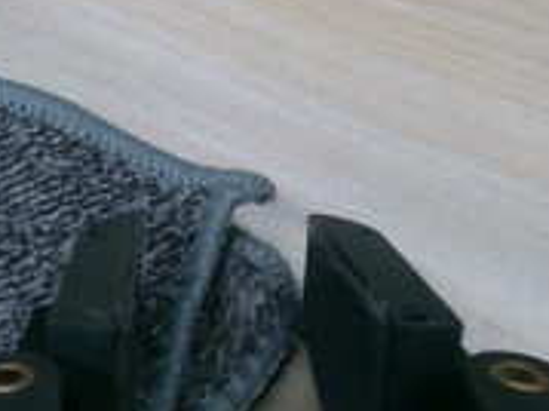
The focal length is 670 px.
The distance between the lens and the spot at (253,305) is 9.5 cm.
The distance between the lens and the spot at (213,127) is 12.9 cm.
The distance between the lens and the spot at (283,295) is 9.9 cm.
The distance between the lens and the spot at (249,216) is 12.2 cm.
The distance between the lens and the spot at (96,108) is 12.9 cm.
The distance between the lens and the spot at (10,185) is 9.5 cm.
